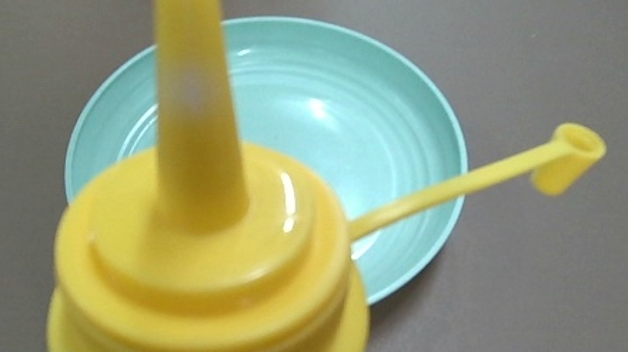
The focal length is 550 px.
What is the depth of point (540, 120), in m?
0.318
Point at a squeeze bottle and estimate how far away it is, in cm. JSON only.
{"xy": [206, 329], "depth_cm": 6.7}
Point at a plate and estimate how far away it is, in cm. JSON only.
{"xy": [324, 94], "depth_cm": 32.0}
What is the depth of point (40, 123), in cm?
32.3
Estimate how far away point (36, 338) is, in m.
0.255
